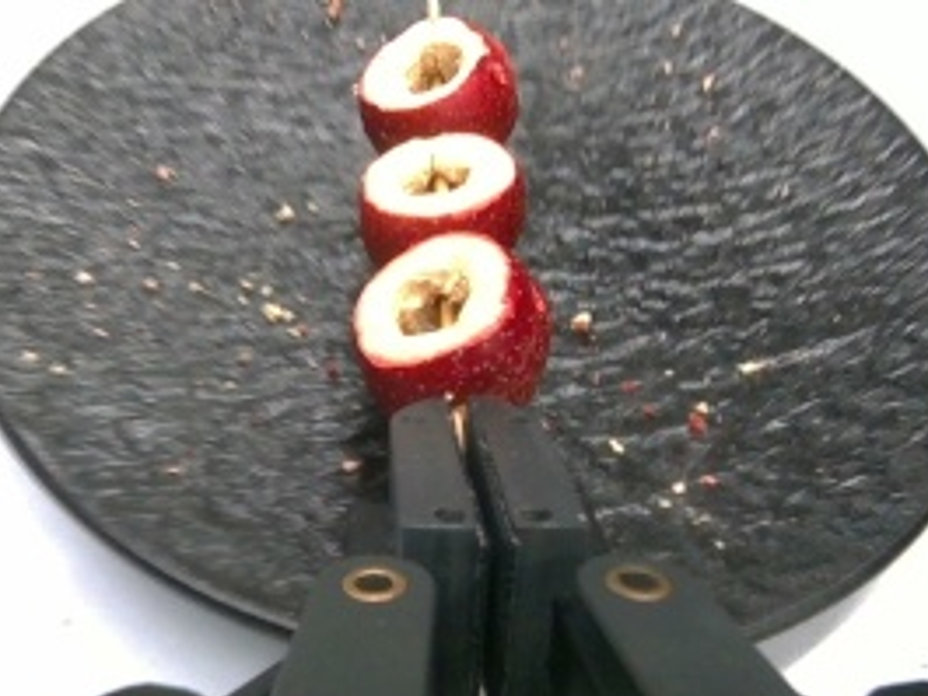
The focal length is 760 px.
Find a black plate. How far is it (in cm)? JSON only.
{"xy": [751, 236], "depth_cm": 16.9}
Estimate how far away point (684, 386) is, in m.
0.147
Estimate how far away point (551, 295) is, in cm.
16.2
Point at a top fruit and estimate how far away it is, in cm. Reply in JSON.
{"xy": [435, 89], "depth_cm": 13.8}
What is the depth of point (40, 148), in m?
0.160
